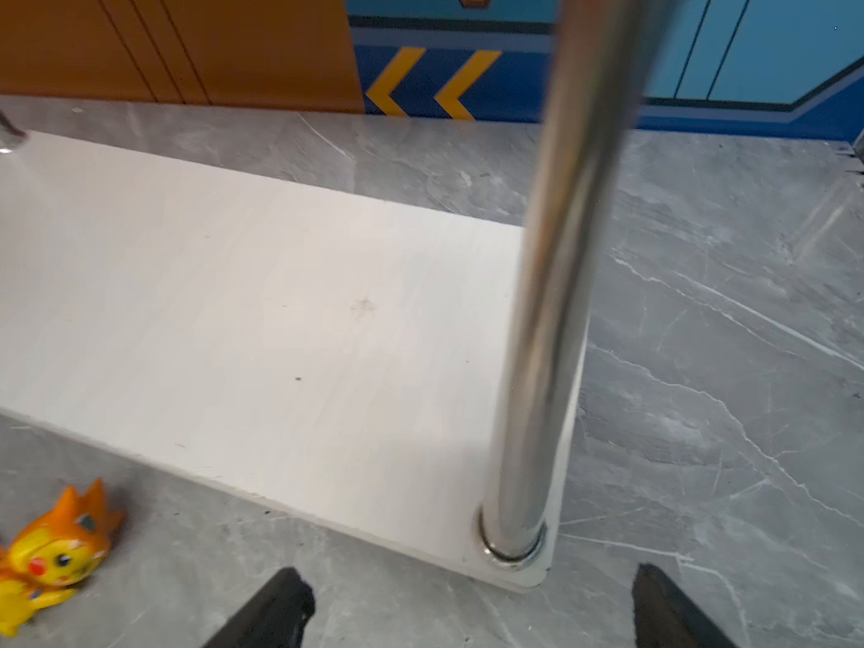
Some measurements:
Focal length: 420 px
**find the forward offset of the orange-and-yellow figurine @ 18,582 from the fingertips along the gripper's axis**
0.072 meters

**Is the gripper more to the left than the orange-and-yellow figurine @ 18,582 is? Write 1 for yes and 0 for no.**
0

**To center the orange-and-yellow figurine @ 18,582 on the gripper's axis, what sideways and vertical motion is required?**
left: 0.215 meters, down: 0.097 meters

